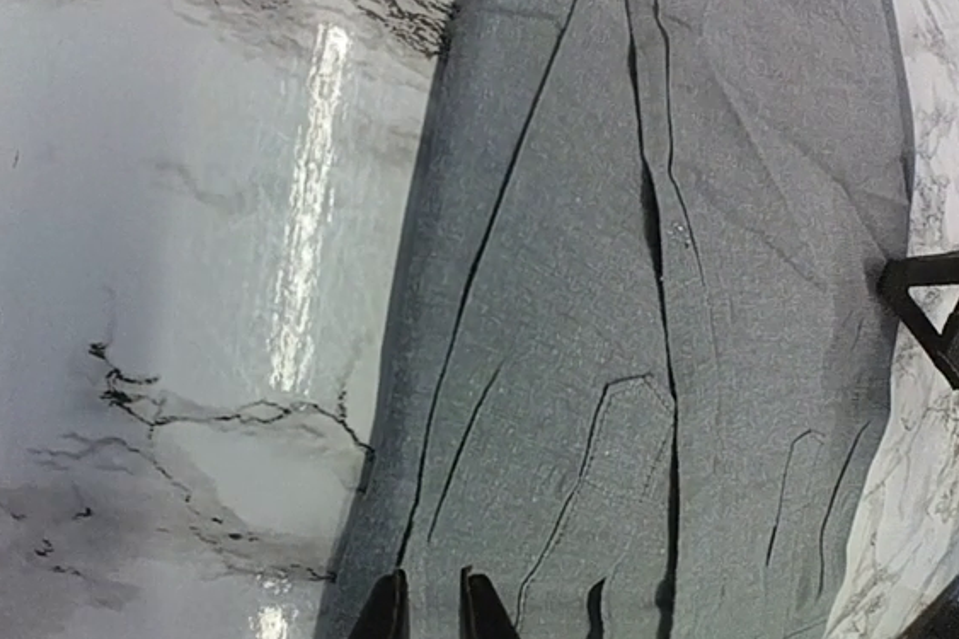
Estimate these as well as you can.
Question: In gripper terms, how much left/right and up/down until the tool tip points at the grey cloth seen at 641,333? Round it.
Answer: 0.06 m to the right / 0.02 m up

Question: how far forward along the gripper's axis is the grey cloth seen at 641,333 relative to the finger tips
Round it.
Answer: 0.07 m

